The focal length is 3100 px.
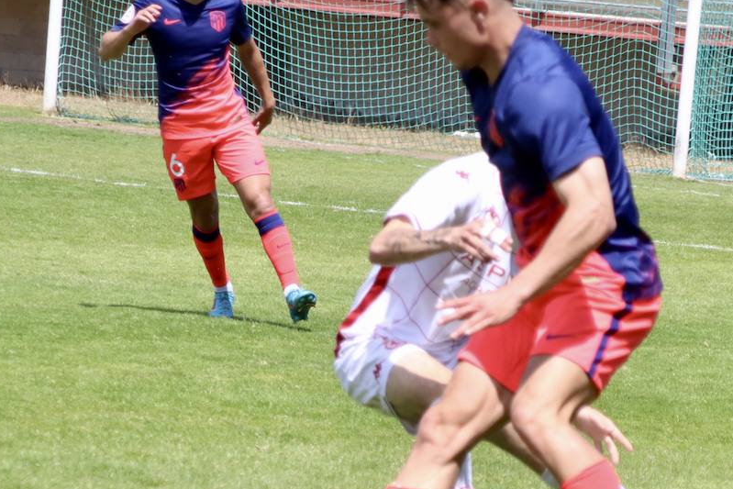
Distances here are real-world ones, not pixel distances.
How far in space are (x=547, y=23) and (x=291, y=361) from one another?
31.8 meters

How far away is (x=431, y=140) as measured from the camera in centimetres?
4656

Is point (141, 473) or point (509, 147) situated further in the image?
point (141, 473)

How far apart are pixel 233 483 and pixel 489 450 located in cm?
217

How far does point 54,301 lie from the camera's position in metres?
18.1

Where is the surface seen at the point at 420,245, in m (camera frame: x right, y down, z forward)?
(0.14, 0.00, 7.81)

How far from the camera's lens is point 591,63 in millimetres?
48166

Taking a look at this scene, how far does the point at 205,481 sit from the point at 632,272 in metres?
3.57

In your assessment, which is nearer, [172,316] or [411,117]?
[172,316]

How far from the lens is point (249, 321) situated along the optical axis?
1827 cm

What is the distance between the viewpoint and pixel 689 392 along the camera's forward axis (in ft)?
51.8

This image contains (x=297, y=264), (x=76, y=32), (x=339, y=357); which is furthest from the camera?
(x=76, y=32)

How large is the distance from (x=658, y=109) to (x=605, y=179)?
37.7 metres

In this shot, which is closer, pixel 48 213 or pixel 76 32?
pixel 48 213

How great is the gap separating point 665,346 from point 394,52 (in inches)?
1236

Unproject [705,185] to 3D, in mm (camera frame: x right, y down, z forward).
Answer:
(4200, -728, 38466)

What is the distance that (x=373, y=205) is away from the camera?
3003cm

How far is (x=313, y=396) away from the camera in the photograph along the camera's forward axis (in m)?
14.4

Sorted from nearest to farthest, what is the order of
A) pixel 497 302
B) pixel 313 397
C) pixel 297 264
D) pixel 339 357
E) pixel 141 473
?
pixel 497 302
pixel 339 357
pixel 141 473
pixel 313 397
pixel 297 264

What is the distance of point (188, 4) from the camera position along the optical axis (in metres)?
18.3

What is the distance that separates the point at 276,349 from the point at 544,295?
877 cm

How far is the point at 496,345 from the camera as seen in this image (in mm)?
7952

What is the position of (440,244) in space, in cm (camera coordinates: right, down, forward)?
(18, 0, 768)
